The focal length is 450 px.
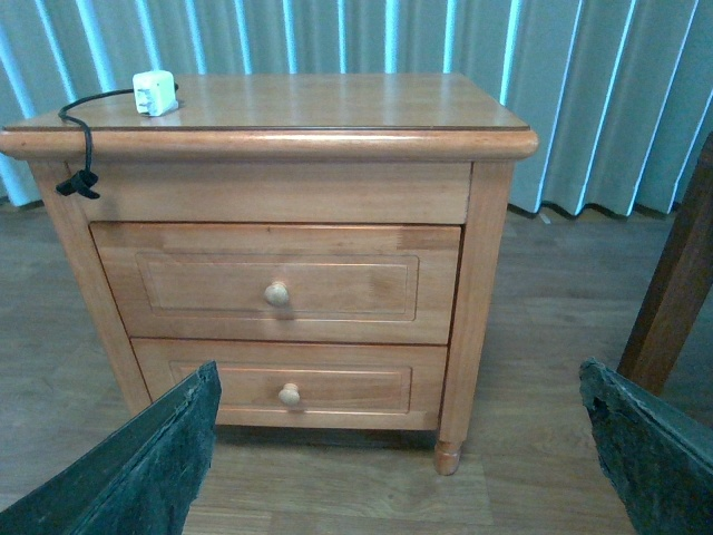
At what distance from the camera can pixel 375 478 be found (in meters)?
0.64

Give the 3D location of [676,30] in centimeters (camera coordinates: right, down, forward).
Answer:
(79.5, -60.3, 109.5)

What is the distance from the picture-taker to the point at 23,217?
4.898ft

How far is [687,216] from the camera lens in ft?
1.65

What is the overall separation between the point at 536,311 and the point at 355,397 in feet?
1.92

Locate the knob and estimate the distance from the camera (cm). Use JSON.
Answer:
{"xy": [276, 292], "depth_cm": 45.6}

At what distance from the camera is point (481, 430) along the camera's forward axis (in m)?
0.71

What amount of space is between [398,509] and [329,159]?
1.573ft

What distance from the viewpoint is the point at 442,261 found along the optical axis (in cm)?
44.7

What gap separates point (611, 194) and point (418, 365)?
116.9 centimetres

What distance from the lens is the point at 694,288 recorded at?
536mm

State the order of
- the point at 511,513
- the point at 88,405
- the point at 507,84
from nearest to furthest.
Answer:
1. the point at 511,513
2. the point at 88,405
3. the point at 507,84

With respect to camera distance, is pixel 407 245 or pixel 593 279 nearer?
pixel 407 245

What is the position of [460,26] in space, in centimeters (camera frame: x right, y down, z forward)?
(27.7, -66.2, 118.0)

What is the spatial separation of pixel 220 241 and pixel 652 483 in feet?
1.38

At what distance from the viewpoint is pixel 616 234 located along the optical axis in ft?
4.26

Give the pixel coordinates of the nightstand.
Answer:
[335,106]

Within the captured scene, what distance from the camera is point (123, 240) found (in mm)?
452

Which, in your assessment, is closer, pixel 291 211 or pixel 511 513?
pixel 291 211
